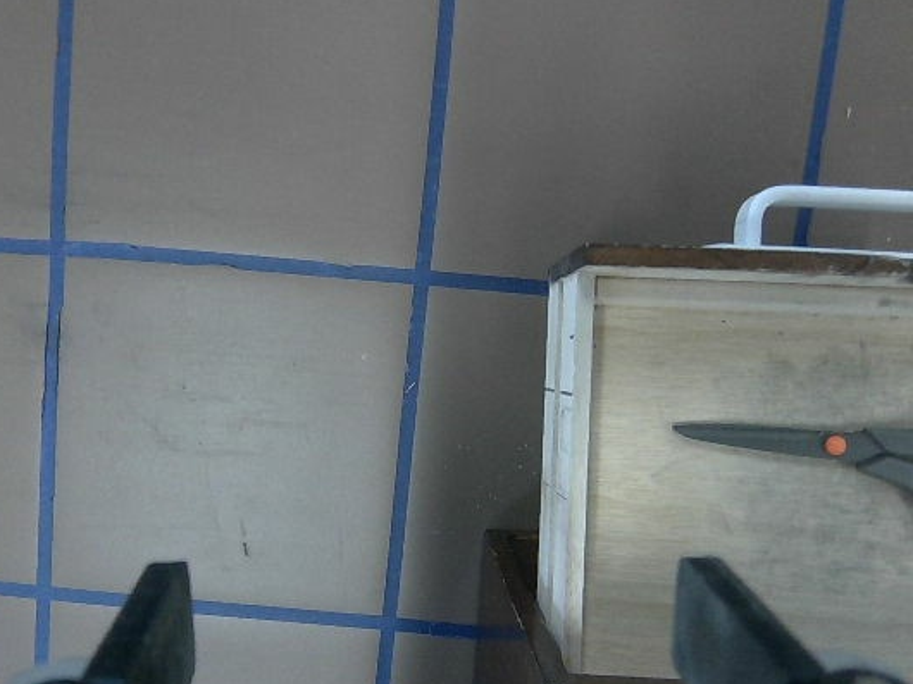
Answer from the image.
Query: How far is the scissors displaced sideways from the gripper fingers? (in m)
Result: Something like 0.238 m right.
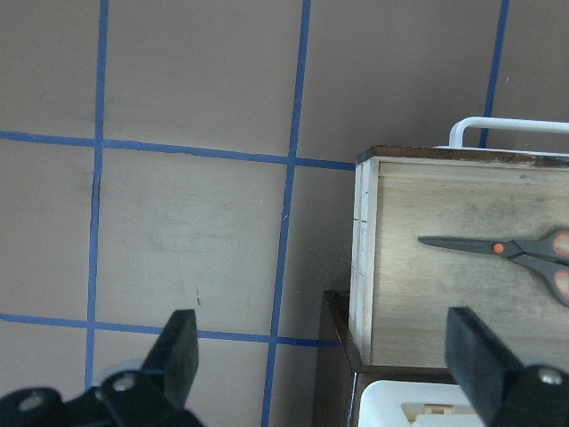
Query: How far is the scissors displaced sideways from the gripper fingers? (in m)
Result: Something like 0.237 m right.
